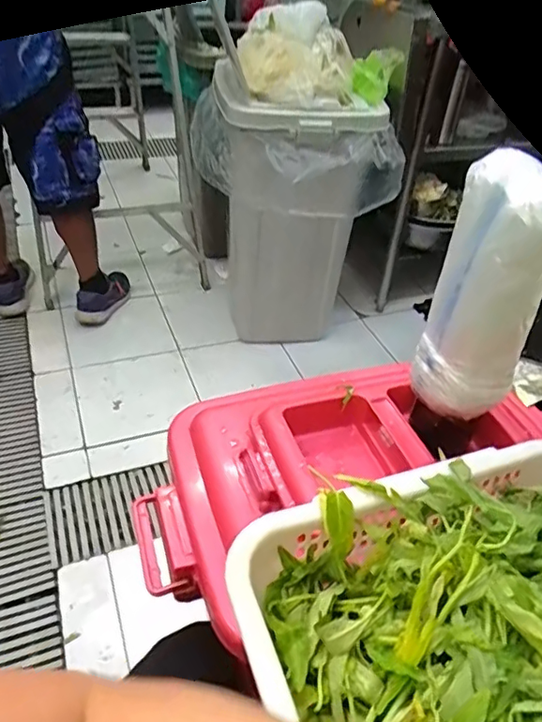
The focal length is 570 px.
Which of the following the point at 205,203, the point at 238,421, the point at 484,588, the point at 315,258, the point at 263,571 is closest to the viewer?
the point at 484,588

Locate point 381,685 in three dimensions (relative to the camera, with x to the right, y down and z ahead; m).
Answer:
(0.070, 0.206, 0.360)

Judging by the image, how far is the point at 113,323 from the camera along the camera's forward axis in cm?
174.8

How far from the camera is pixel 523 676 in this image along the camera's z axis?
0.329 metres

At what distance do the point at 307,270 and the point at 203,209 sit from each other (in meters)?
0.504

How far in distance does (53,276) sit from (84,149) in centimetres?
45.3

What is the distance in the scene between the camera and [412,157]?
150.8 cm

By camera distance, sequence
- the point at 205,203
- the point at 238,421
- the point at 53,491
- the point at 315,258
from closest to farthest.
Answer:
1. the point at 238,421
2. the point at 53,491
3. the point at 315,258
4. the point at 205,203

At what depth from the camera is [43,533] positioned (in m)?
1.173

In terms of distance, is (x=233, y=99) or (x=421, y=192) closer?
(x=233, y=99)

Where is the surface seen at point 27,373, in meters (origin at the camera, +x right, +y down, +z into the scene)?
(-0.648, 0.034, 1.513)

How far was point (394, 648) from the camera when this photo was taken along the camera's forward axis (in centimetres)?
37.2

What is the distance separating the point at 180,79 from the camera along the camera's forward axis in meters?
1.576

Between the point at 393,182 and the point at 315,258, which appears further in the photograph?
the point at 315,258

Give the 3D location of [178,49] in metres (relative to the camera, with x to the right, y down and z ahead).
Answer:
(-0.251, -0.849, 1.547)

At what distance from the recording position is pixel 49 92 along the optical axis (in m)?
1.299

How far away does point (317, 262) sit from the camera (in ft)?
4.845

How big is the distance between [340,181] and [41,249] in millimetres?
904

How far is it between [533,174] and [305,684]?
1.345ft

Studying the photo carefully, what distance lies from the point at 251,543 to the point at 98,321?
145.6cm

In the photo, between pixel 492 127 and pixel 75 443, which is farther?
pixel 492 127

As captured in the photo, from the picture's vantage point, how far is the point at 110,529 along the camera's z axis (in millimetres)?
1191

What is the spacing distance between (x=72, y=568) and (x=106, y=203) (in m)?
1.617
